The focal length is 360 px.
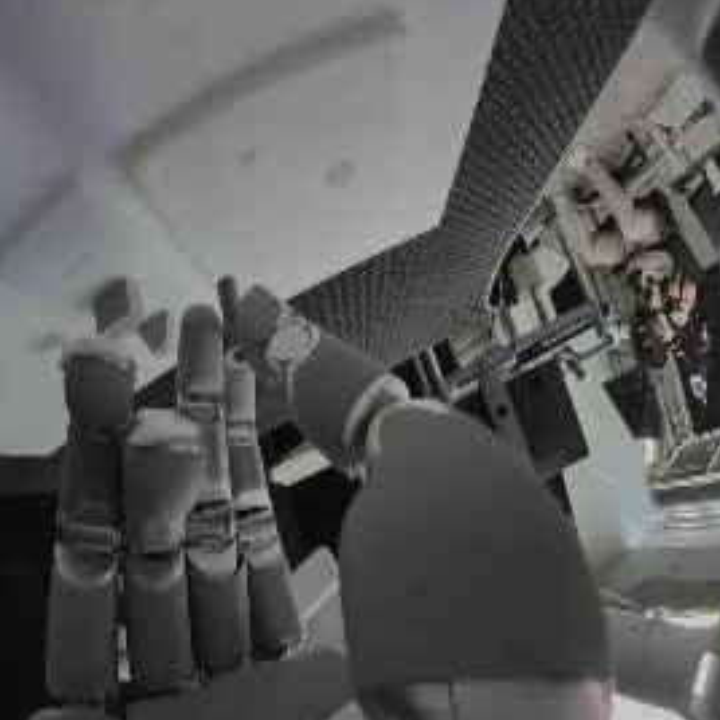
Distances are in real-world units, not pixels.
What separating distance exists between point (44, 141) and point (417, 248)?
0.879 feet

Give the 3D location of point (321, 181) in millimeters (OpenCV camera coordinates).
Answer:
(-18, -72, 177)

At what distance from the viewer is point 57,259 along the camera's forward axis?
0.393 ft

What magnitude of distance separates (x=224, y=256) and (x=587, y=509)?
165.78 inches

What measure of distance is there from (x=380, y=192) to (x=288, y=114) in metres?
0.087

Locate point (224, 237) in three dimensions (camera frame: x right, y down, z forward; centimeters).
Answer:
(-6.7, -5.1, 17.4)

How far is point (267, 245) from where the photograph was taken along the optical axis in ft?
0.657

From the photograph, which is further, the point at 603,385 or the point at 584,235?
the point at 603,385

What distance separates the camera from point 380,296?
0.359 m

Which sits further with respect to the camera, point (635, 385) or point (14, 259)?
point (635, 385)

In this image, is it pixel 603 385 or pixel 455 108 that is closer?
pixel 455 108

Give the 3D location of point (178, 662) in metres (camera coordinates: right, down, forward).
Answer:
(-0.044, 0.059, 0.068)

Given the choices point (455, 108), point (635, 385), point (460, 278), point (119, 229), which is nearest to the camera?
point (119, 229)

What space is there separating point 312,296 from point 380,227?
0.075 meters

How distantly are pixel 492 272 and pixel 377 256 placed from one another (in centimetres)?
24.9

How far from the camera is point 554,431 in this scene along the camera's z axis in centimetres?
118.1

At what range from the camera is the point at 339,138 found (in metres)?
0.158

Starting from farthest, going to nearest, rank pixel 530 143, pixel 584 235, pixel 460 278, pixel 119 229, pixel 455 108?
pixel 584 235 > pixel 460 278 > pixel 530 143 > pixel 455 108 > pixel 119 229

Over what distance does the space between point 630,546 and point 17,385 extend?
4591 millimetres

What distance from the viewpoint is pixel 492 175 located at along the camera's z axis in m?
0.258

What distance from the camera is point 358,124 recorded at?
0.513 ft

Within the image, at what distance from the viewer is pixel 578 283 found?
4.044 feet

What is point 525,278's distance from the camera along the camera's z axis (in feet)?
4.226
